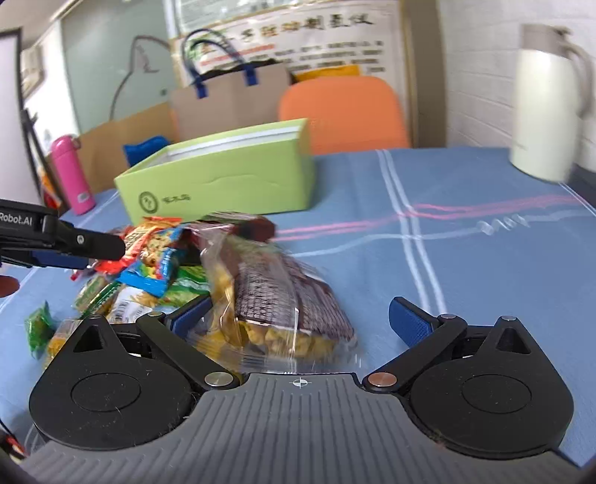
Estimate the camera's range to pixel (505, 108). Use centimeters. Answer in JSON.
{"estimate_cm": 53.5}
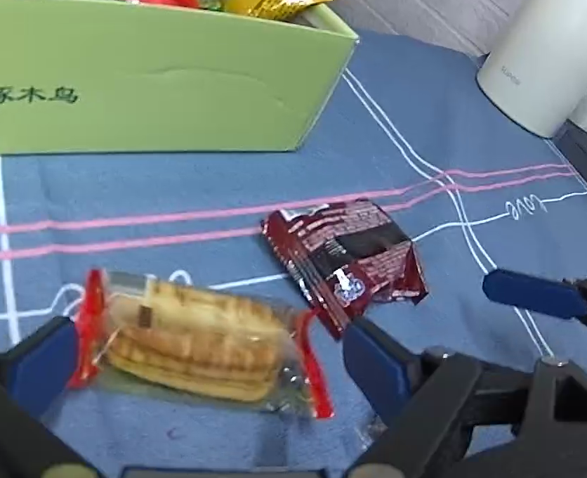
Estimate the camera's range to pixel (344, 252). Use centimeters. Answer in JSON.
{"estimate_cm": 26.7}
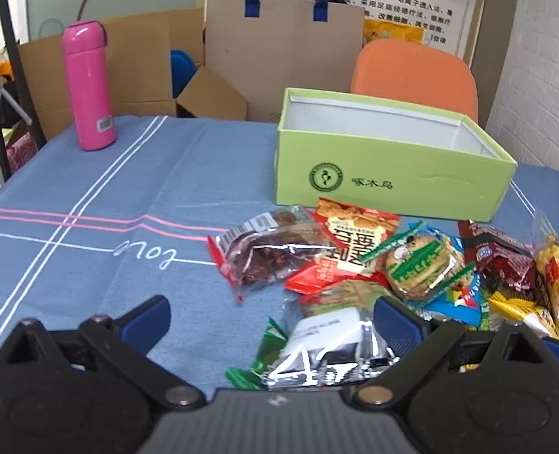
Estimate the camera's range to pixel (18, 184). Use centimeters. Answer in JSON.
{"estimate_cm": 36.7}
